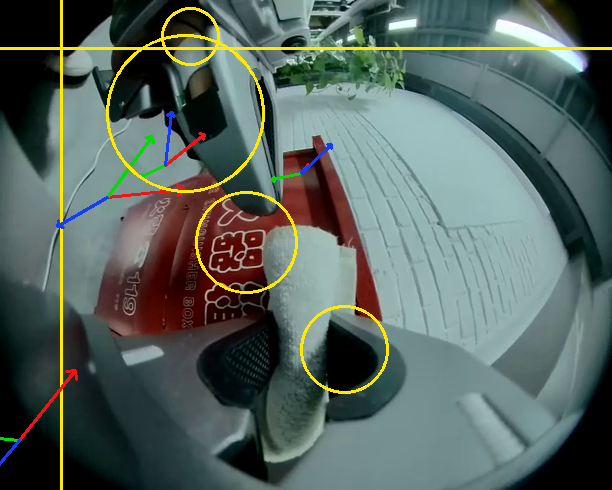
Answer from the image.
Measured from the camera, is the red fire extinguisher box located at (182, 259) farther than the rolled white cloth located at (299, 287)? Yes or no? Yes
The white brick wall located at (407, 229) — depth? Close to 39.5 cm.
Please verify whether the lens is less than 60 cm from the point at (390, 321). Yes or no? Yes
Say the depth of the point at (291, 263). 8.6 cm from the camera.
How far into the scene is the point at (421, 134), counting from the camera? Depth: 66.9 cm.
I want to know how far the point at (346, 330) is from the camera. 6.9 cm or so.
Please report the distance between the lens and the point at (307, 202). Close to 17.5 cm.
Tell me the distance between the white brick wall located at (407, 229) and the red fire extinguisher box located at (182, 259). Around 53.9 cm.
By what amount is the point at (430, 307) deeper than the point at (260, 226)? The gap is 12.5 cm.
